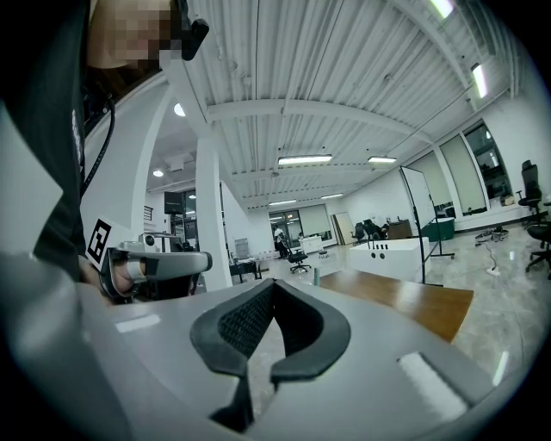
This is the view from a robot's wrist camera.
Looking at this photo, what's the depth of the spot at (250, 221)? Answer: About 18.2 ft
Looking at this photo, what's the depth of the spot at (220, 280)? Answer: About 4.0 ft
Looking at this photo, what's the depth of the spot at (270, 170)? Answer: About 10.6 ft
Looking at this photo, what's the depth of the spot at (215, 134)? Answer: About 5.4 ft
Looking at this photo, what's the depth of the spot at (270, 224)? Answer: About 18.3 ft
Looking at this photo, what's the depth of the spot at (352, 159)? Answer: About 10.9 ft
